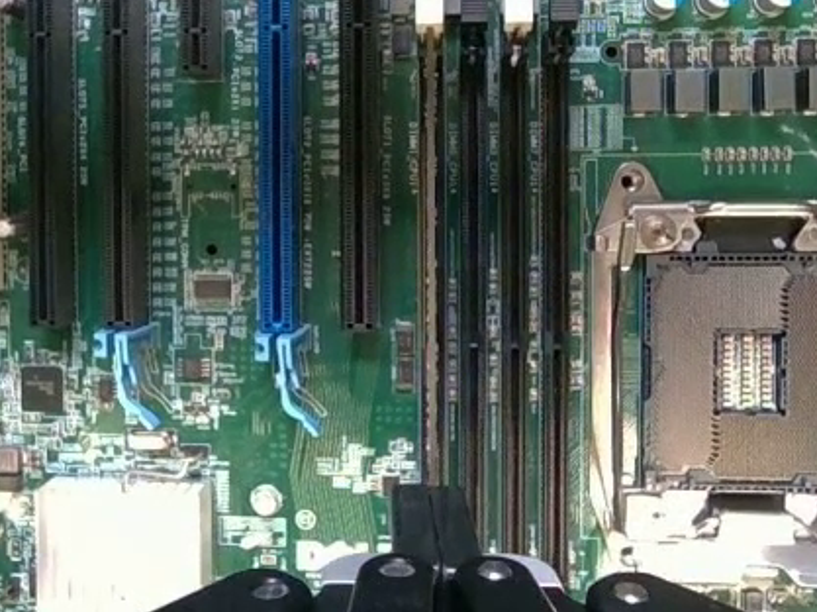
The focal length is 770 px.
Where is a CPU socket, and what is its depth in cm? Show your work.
Position in the image: (753, 363)
Endpoints: (754, 203), (754, 577)
Span in pixels = 577 - 203 = 374 px
Real span ≈ 8.9 cm
Distance = focal length * real span / span in pixels = 770 * 8.9 / 374 = 18.3 cm
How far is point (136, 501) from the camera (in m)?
0.199
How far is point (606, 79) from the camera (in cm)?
19.4
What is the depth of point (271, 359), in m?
0.189
